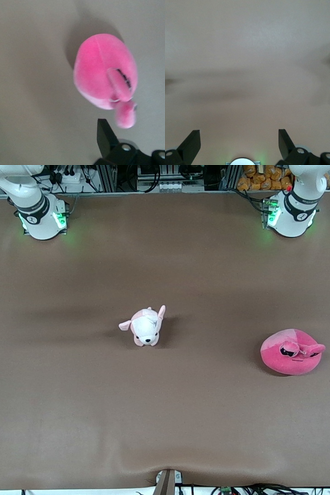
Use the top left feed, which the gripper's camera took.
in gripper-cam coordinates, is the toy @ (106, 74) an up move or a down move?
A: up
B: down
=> A
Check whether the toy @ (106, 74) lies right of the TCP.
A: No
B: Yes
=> B
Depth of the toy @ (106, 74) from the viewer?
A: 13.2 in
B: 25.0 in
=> A
